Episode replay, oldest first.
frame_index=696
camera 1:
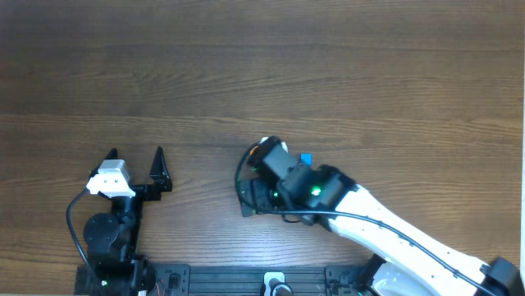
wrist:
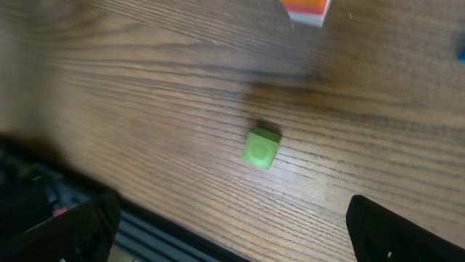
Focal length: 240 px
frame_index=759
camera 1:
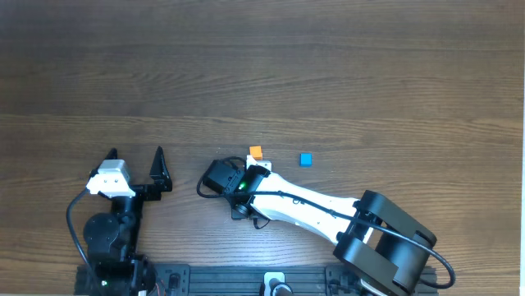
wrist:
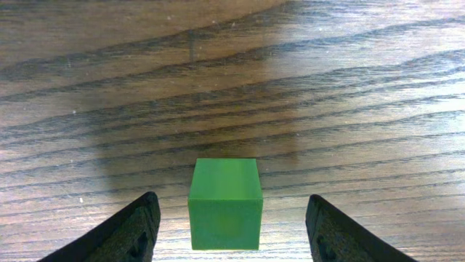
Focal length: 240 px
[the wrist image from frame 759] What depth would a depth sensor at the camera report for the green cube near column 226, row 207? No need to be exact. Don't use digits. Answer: Eighty millimetres
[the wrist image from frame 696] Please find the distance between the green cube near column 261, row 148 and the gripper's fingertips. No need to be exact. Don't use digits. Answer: One hundred three millimetres
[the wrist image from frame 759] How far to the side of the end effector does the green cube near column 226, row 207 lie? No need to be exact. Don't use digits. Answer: Two millimetres left
